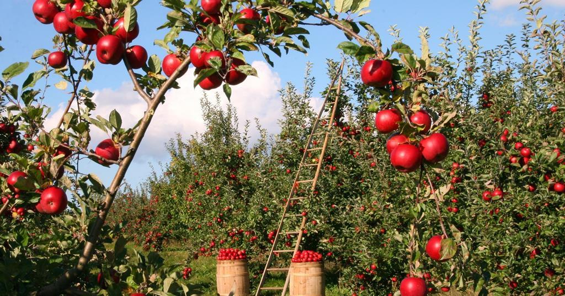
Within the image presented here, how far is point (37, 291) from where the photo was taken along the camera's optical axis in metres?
1.41

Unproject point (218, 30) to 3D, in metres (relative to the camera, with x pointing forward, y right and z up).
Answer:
(1.25, -0.16, 0.30)

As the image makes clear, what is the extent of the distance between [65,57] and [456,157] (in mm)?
4014

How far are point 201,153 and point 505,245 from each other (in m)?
8.26

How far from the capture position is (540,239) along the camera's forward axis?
4043 millimetres

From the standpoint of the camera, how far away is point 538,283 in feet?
13.5

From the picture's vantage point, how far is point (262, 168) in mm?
8148

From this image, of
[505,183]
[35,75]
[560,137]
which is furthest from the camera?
[505,183]

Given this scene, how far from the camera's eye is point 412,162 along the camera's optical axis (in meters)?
1.33

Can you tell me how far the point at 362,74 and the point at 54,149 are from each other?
3.19ft

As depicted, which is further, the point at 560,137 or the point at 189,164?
the point at 189,164

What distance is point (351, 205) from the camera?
20.3 ft

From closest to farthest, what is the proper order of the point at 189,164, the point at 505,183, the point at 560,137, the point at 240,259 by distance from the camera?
the point at 560,137 < the point at 505,183 < the point at 240,259 < the point at 189,164

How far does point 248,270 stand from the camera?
7086 millimetres

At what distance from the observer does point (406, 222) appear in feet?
18.7

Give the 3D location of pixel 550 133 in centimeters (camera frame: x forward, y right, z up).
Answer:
(444, 243, 13)

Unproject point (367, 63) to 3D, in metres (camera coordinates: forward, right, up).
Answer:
(1.37, 0.24, 0.24)

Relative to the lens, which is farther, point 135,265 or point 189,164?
point 189,164

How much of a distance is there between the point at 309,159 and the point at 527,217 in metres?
3.65

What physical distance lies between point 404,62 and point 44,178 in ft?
3.68

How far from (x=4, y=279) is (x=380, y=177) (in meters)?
4.67

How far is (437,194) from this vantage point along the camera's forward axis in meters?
1.60

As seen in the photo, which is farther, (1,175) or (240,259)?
(240,259)
